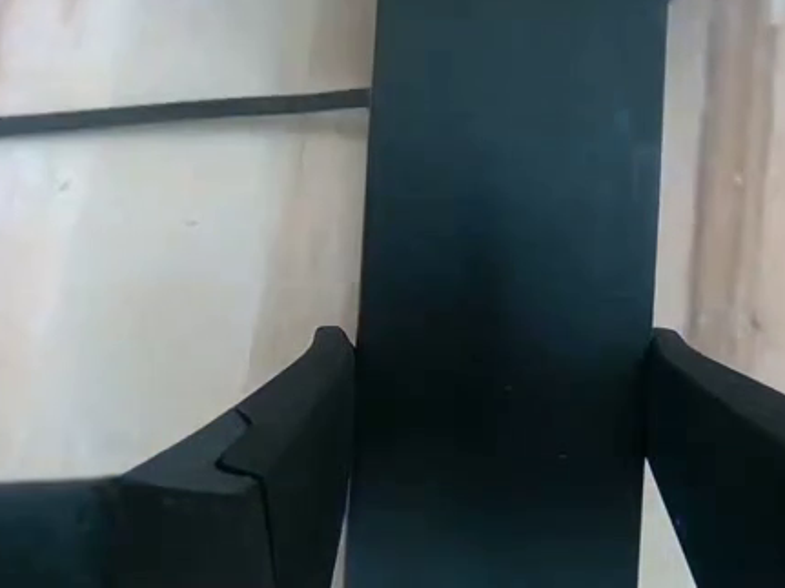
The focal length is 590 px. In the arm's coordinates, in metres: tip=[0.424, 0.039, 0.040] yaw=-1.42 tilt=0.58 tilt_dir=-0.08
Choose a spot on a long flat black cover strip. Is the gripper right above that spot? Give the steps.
Long flat black cover strip: pixel (507, 206)
Going straight down, the gripper lands at: (510, 363)
Gap right in the image ≈ -0.006 m
Gap up in the image ≈ 0.023 m
Image right, in the arm's axes = (cos(yaw), sin(yaw)) = (cos(-1.42), sin(-1.42)) = (0.150, -0.989)
Image up, in the arm's axes = (-sin(yaw), cos(yaw)) = (0.989, 0.150)
Move = gap right · image right + gap up · image up = -0.006 · (0.150, -0.989) + 0.023 · (0.989, 0.150) = (0.022, 0.009) m
Goal = tip + move = (0.424, 0.039) + (0.022, 0.009) = (0.446, 0.048) m
Length of the move = √(0.022² + 0.009²) = 0.024 m
Lined up (within 0.02 m)? 0.024 ≥ 0.02, so no
